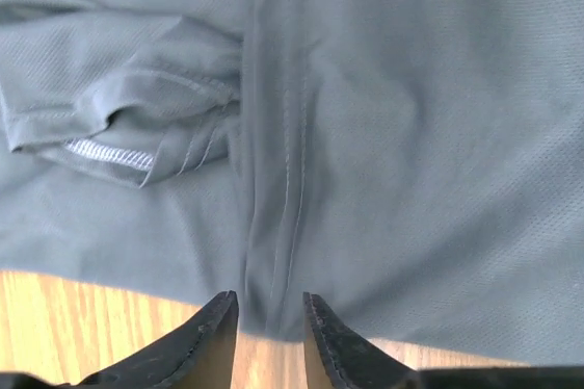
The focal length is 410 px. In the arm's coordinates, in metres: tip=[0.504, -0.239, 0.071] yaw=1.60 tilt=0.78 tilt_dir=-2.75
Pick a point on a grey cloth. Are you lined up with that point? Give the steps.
Grey cloth: at (400, 160)
Where the gripper would land if it went straight down: (295, 280)
Gap right in the picture ~ 0.043 m
Gap up in the picture ~ 0.050 m
Picture right, in the arm's axes = (cos(yaw), sin(yaw)) = (cos(1.60), sin(1.60)) = (-0.029, 1.000)
Picture up, in the arm's axes = (-sin(yaw), cos(yaw)) = (-1.000, -0.029)
Move = gap right * picture right + gap up * picture up = 0.043 * (-0.029, 1.000) + 0.050 * (-1.000, -0.029) = (-0.051, 0.042) m
New position = tip + move = (0.504, -0.239) + (-0.051, 0.042) = (0.453, -0.197) m
Distance to move = sqrt((-0.051)**2 + 0.042**2) = 0.066 m
Lined up (within 0.02 m)? 0.066 >= 0.02, so no
